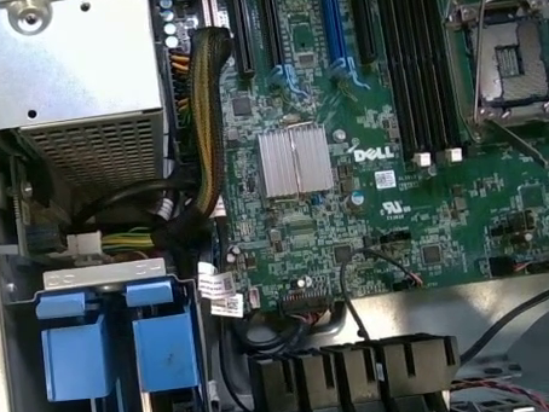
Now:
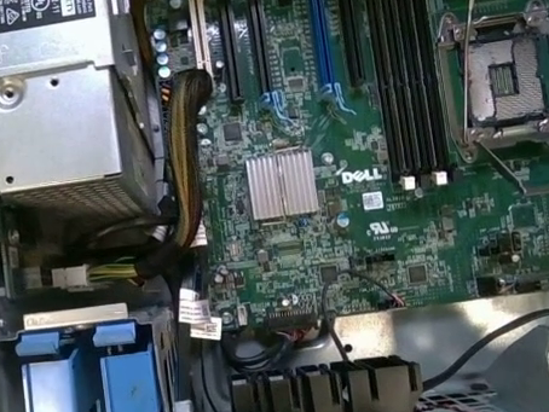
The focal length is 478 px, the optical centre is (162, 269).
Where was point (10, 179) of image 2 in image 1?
[32, 113]
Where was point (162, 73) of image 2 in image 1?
[169, 42]
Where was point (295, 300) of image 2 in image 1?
[309, 282]
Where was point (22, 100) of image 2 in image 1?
[46, 27]
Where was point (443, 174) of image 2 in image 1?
[458, 151]
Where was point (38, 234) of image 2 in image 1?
[51, 191]
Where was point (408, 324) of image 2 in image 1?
[420, 307]
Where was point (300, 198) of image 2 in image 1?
[314, 175]
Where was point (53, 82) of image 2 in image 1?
[84, 7]
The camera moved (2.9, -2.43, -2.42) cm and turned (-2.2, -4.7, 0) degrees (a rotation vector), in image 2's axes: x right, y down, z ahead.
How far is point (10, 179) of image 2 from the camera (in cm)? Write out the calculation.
In image 1: (32, 113)
Lens distortion: small
With the camera's turn undone = (32, 113) rotated by (2.2, 4.7, 0) degrees = (72, 96)
Disparity in y = 96 - 179 = -83 px
Pixels from centre = 96 - 269 = -173 px
Depth = (focal length * move down - pixels from centre * move ahead) / disparity = (478 * (-2.43) - (-173) * (-2.42)) / (-83) = (-1161.54 - 418.66) / (-83) = -1580.2 / (-83) = 19.0 cm
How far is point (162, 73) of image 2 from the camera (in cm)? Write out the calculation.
In image 1: (169, 42)
Lens distortion: small
With the camera's turn undone = (169, 42) rotated by (2.2, 4.7, 0) degrees = (209, 18)
Disparity in y = 18 - 73 = -55 px
Pixels from centre = 18 - 269 = -251 px
Depth = (focal length * move down - pixels from centre * move ahead) / disparity = (478 * (-2.43) - (-251) * (-2.42)) / (-55) = (-1161.54 - 607.42) / (-55) = -1768.96 / (-55) = 32.2 cm
